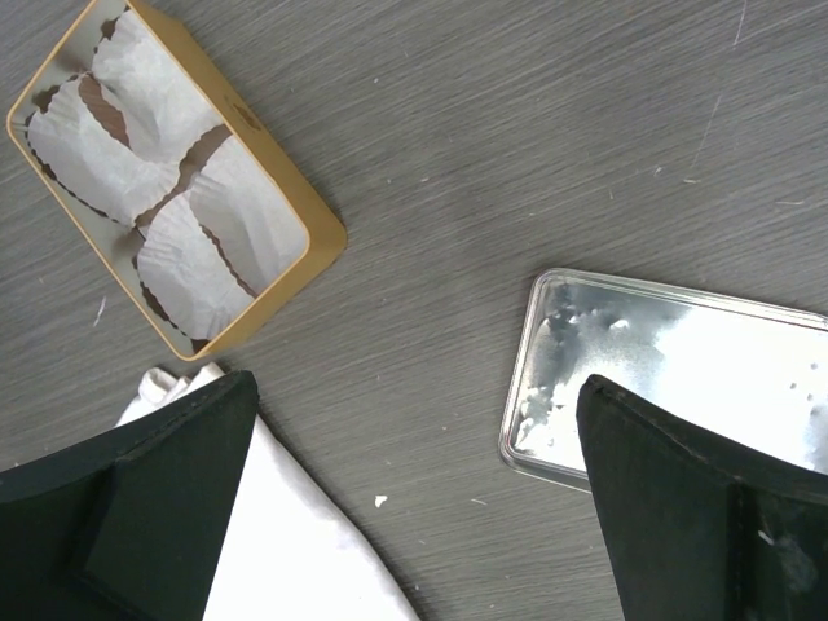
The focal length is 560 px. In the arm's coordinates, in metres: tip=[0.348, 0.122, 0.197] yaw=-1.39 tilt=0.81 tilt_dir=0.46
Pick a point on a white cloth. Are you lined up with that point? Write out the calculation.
White cloth: at (302, 569)
Spot straight below the gripper: (505, 317)
Error right in the image ~ -0.127 m
Error up in the image ~ -0.168 m
Image right, in the arm's axes = (cos(yaw), sin(yaw)) = (cos(-1.39), sin(-1.39)) = (0.180, -0.984)
Image up, in the arm's axes = (-sin(yaw), cos(yaw)) = (0.984, 0.180)
Move = error right * image right + error up * image up = -0.127 * (0.180, -0.984) + (-0.168) * (0.984, 0.180) = (-0.188, 0.095) m
Goal = tip + move = (0.348, 0.122) + (-0.188, 0.095) = (0.160, 0.217) m
Length of the move = sqrt((-0.188)**2 + 0.095**2) = 0.211 m
Lined up (within 0.02 m)? 0.211 >= 0.02, so no
